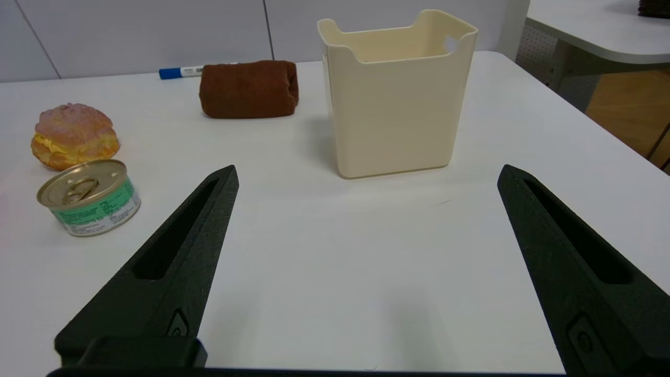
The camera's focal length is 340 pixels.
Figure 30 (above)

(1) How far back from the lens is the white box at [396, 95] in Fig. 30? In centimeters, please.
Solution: Approx. 27.0 cm.
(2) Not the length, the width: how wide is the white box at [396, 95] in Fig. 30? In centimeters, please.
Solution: Approx. 11.3 cm.
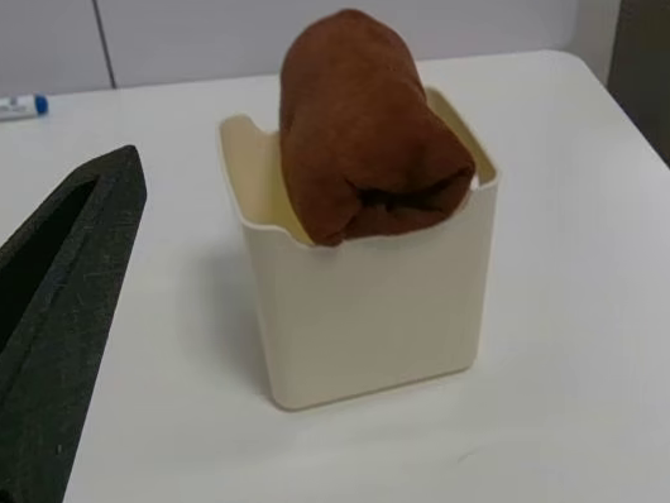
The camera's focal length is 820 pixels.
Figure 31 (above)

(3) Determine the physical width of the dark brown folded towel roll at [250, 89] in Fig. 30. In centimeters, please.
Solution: Approx. 7.0 cm.
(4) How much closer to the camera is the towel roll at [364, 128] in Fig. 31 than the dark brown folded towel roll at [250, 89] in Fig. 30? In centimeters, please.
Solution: 8.8 cm.
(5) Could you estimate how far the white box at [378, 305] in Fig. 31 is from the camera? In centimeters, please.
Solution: Approx. 37.9 cm.
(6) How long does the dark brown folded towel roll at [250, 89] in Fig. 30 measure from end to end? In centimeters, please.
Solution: Approx. 12.6 cm.
